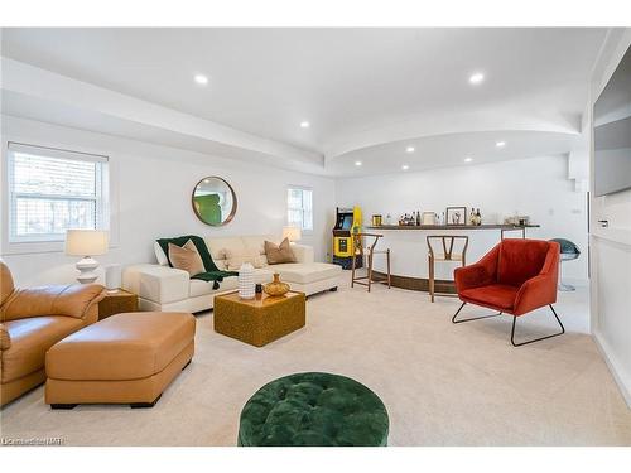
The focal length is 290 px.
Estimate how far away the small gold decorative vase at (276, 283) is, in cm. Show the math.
Edge pixels: (272, 274), (287, 292)
Physical size ~ 23.9 cm
Size in pixels = sqrt((287 - 272)**2 + (292 - 274)**2) = 23 px
Distance = focal length * physical size / size in pixels = 290 * 23.9 / 23 = 301.3 cm
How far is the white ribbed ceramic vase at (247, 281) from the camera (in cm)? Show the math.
Edge pixels: (247, 262), (246, 299)
Physical size ~ 36.1 cm
Size in pixels = sqrt((247 - 246)**2 + (299 - 262)**2) = 37 px
Distance = focal length * physical size / size in pixels = 290 * 36.1 / 37 = 282.9 cm
